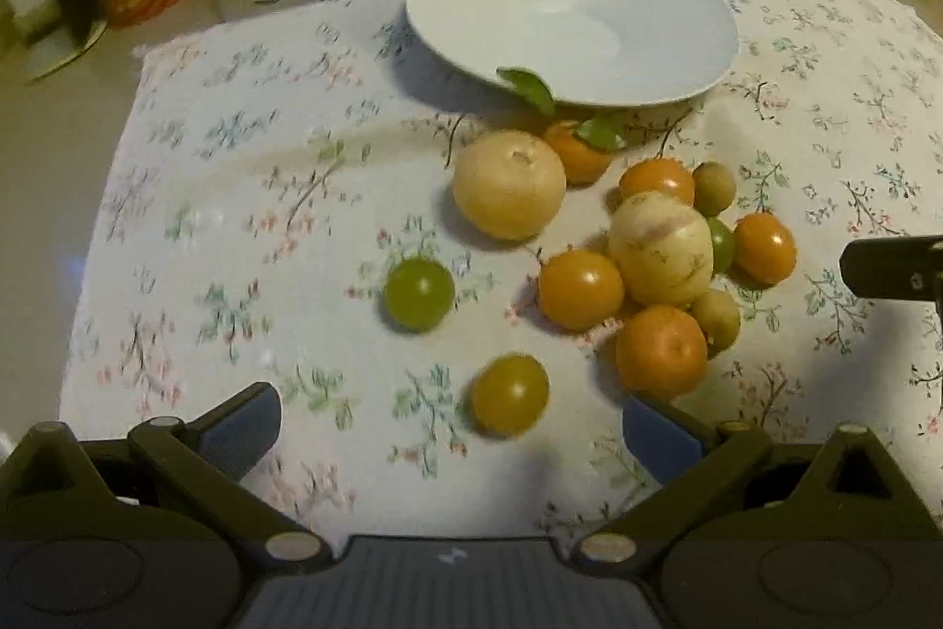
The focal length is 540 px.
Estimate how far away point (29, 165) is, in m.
0.83
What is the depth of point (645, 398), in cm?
13.1
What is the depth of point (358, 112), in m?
0.29
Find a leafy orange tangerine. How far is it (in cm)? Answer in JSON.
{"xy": [580, 151], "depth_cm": 25.5}
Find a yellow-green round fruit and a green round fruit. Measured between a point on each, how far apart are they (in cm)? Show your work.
Yellow-green round fruit: at (510, 395), depth ~ 19.6 cm
Green round fruit: at (419, 292), depth ~ 22.3 cm
Offset across the image ~ 5.2 cm
Depth offset = 22.3 - 19.6 = 2.7 cm
Distance = sqrt(offset across the image**2 + depth offset**2) = sqrt(5.2**2 + 2.7**2) = 5.9 cm
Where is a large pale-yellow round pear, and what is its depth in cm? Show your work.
Position in the image: (510, 185)
Edge pixels: (469, 143), (549, 224)
Apparent size = sqrt((549 - 469)**2 + (224 - 143)**2) = 114 px
Actual size ~ 5.2 cm
Depth = focal length * actual size / apparent size = 540 * 5.2 / 114 = 24.6 cm
